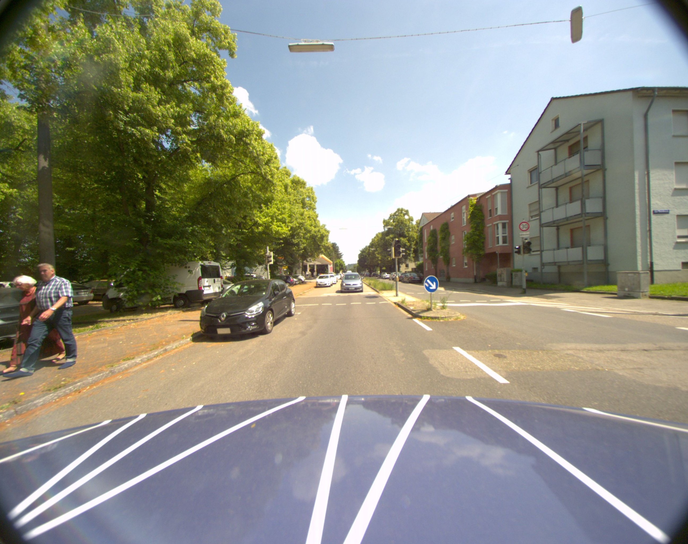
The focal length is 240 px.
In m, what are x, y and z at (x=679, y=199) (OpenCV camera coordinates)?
(17.41, -3.93, 12.57)

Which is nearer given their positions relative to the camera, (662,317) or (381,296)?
(662,317)

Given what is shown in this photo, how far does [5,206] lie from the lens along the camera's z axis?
1281cm

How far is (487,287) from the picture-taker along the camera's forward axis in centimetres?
2097

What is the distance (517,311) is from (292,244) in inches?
840

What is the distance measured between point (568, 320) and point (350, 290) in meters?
13.1

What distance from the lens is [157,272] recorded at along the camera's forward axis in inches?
388

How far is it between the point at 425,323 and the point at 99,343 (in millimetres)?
8735

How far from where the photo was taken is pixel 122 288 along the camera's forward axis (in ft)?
29.4

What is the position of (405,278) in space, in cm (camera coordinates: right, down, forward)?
(839, 48, 3340)

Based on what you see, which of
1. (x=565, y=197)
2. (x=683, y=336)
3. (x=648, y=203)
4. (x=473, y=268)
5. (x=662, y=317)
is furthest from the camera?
(x=473, y=268)

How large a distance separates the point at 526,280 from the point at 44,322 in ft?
85.0

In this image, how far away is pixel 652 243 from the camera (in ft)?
41.2

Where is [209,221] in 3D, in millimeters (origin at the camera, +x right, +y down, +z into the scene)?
(-6238, -2410, 11044)

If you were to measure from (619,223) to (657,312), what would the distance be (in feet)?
24.2

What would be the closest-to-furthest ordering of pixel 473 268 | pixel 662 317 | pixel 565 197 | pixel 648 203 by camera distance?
pixel 662 317 < pixel 648 203 < pixel 565 197 < pixel 473 268

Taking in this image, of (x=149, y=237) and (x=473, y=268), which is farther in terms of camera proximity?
(x=473, y=268)

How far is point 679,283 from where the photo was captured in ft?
41.2

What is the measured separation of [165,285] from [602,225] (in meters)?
23.3

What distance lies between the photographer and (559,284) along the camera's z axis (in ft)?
56.3

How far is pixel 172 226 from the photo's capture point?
9517 mm

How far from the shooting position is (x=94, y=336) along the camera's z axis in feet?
21.6

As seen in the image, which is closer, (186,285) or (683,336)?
(683,336)
